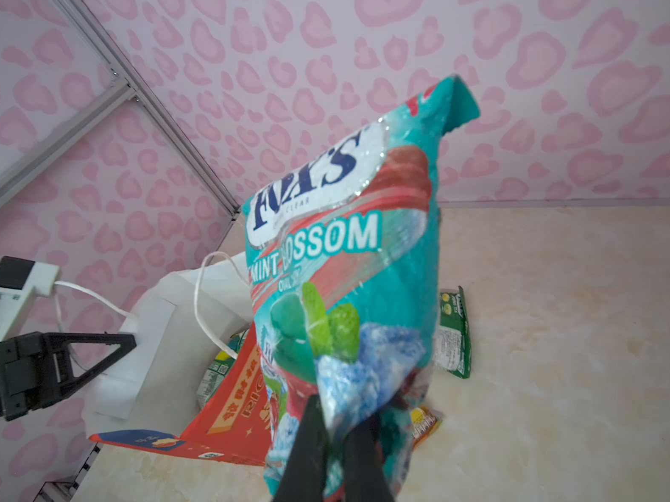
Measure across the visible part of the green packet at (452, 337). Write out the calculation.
True size ≈ 12.4 cm
Edges: (452, 290), (452, 373)
Size in the image = 373 - 290 = 83 px
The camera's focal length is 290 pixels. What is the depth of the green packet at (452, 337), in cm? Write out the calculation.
Depth = focal length · true size / size in the image = 290 · 12.4 / 83 = 43.3 cm
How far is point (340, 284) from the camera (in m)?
0.078
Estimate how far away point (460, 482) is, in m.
0.366
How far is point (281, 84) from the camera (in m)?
0.572
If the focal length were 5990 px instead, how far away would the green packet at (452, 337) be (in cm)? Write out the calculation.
Depth = focal length · true size / size in the image = 5990 · 12.4 / 83 = 894.9 cm
